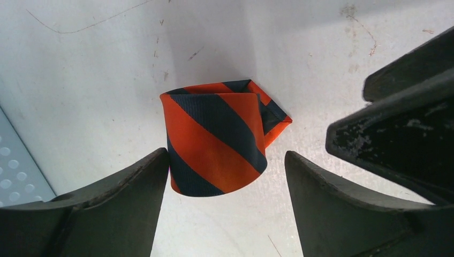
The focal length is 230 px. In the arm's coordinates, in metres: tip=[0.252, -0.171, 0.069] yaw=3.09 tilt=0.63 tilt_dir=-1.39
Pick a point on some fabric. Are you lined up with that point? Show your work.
Fabric: pixel (226, 120)
Where the gripper would land, going straight down: (224, 156)
Error right in the image ≈ 0.004 m
Error up in the image ≈ 0.027 m
Image right, in the arm's axes = (cos(yaw), sin(yaw)) = (cos(3.09), sin(3.09)) = (-0.999, 0.052)
Image up, in the arm's axes = (-sin(yaw), cos(yaw)) = (-0.052, -0.999)
Move = error right * image right + error up * image up = 0.004 * (-0.999, 0.052) + 0.027 * (-0.052, -0.999) = (-0.005, -0.027) m
Goal = tip + move = (0.252, -0.171) + (-0.005, -0.027) = (0.247, -0.198) m
Distance to move = sqrt((-0.005)^2 + (-0.027)^2) = 0.027 m
Lined up (within 0.02 m)? 0.027 >= 0.02, so no
